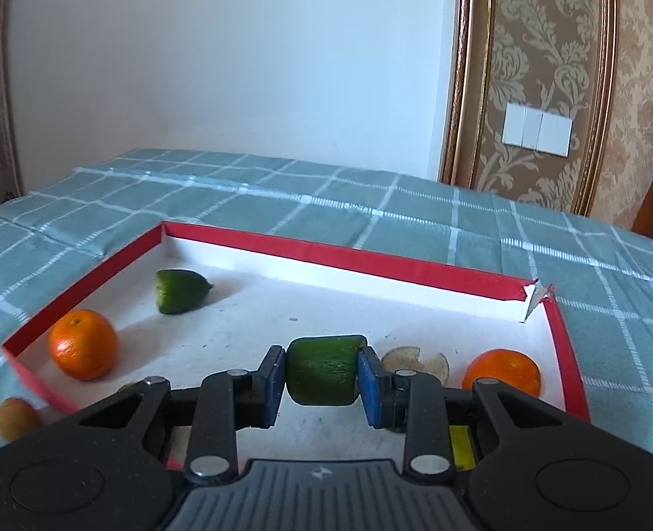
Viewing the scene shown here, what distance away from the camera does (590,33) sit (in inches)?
22.00

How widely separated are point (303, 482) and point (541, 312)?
0.24 metres

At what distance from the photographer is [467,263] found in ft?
1.13

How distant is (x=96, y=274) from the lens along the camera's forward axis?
23.8 centimetres

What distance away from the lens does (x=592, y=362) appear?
0.22 m

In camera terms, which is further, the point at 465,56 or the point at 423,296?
the point at 465,56

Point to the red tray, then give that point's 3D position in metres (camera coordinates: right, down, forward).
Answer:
(340, 254), at (0.010, -0.008, 0.279)

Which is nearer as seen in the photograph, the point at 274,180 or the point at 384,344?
the point at 384,344

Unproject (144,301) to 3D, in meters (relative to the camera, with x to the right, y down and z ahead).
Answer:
(-0.137, 0.027, 0.259)

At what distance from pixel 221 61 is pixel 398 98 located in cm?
40.9

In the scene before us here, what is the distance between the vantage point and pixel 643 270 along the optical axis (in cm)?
35.6

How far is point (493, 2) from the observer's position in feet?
1.84

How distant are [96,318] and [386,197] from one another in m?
0.38

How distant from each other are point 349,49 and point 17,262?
72.8cm

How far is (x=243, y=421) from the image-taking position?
0.295ft

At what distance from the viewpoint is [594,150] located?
0.69 metres

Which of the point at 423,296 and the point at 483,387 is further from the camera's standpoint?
the point at 423,296

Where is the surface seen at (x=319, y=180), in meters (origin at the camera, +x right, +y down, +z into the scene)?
(-0.010, -0.122, 0.527)
